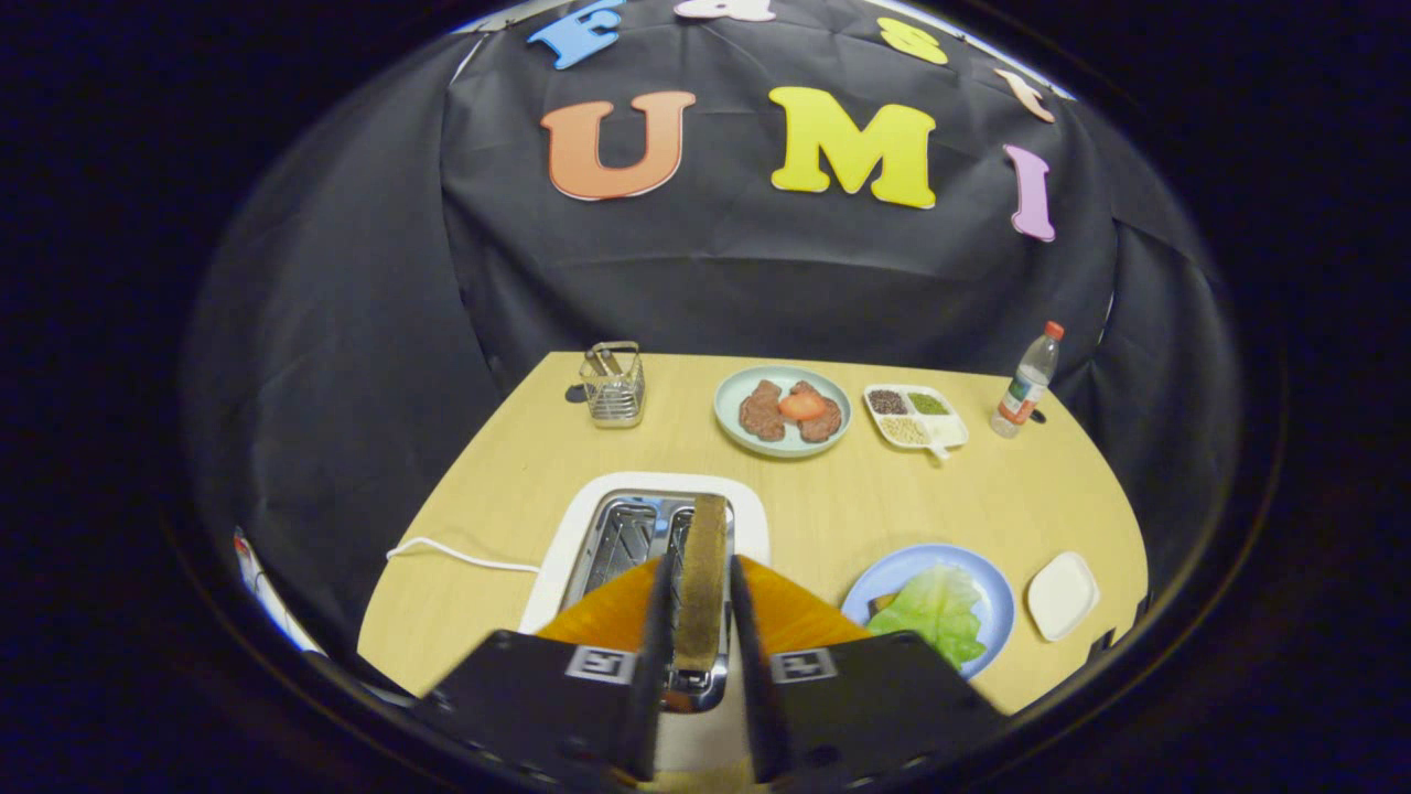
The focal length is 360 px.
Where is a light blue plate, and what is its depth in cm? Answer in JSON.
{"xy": [736, 387], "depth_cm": 57.6}
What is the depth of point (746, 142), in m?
0.51
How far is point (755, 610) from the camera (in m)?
0.09
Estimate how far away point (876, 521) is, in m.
0.37
